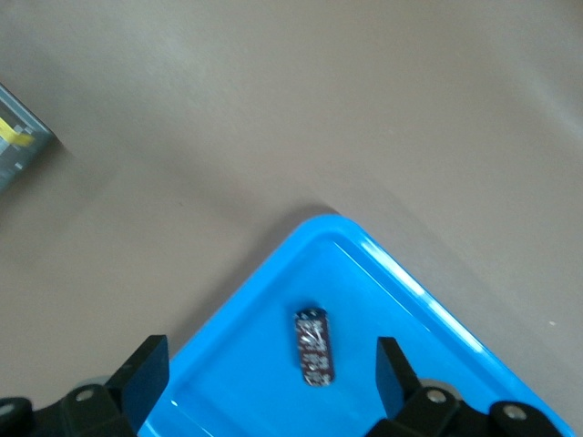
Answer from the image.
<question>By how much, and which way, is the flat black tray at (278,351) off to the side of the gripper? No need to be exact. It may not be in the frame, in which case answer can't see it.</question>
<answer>can't see it</answer>
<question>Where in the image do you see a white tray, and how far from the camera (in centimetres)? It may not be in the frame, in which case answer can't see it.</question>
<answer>can't see it</answer>
<question>Would the gripper still be short of the tray at (383,273) after advancing 6 centimeters in the direction it points? It may not be in the frame, in which case answer can't see it.</question>
<answer>Yes.</answer>
